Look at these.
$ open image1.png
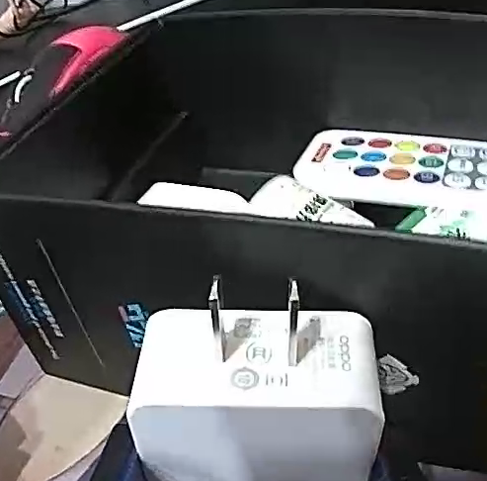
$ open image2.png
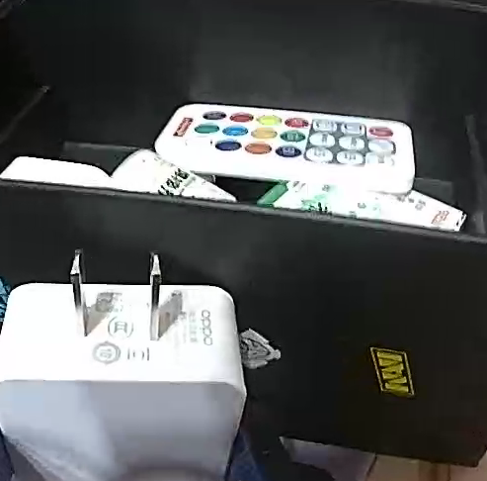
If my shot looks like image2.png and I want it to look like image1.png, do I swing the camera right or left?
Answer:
Left
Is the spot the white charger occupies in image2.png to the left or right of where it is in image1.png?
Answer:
Left
